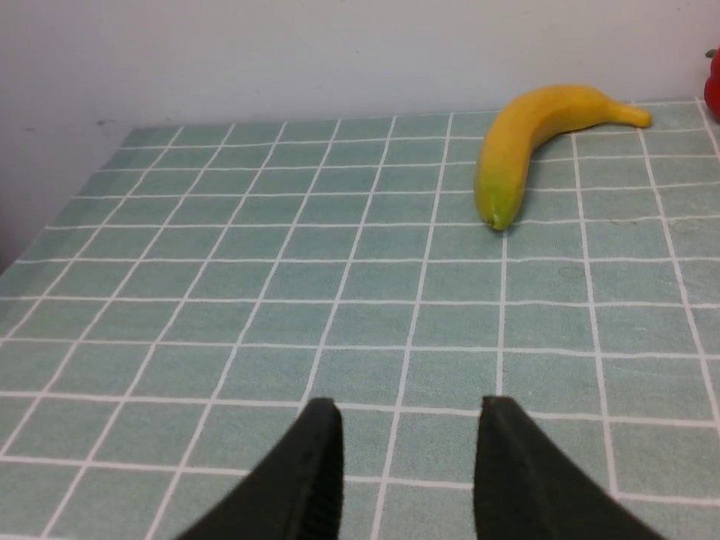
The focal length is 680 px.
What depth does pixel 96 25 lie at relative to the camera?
54.8 centimetres

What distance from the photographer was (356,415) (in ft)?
1.031

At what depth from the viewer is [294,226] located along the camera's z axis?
44.9 centimetres

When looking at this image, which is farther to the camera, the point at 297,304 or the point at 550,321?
the point at 297,304

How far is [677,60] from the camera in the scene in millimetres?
495

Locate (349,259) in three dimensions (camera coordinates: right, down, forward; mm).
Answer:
(-7, -7, 412)

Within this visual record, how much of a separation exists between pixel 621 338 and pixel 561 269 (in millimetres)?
61

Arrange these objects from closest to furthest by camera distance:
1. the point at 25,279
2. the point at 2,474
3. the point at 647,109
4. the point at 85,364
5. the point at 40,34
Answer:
the point at 2,474 < the point at 85,364 < the point at 25,279 < the point at 647,109 < the point at 40,34

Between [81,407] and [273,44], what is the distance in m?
0.319

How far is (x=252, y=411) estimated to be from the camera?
12.82 inches

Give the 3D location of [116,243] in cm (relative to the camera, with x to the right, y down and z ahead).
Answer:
(-16.1, -1.8, 46.1)

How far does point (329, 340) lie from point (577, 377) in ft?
0.417

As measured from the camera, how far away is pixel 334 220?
448 mm

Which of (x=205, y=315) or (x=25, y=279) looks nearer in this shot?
(x=205, y=315)

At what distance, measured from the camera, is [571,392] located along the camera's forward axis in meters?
0.306

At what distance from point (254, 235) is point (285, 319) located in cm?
9.2

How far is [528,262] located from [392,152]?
16.7 centimetres

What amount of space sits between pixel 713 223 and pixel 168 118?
43.6 centimetres

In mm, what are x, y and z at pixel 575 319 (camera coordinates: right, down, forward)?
(111, 26, 343)

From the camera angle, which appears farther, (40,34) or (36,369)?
(40,34)

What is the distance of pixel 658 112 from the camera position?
50.1 cm

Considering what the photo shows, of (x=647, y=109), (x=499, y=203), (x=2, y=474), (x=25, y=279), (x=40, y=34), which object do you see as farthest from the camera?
(x=40, y=34)

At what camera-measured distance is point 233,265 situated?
1.387ft
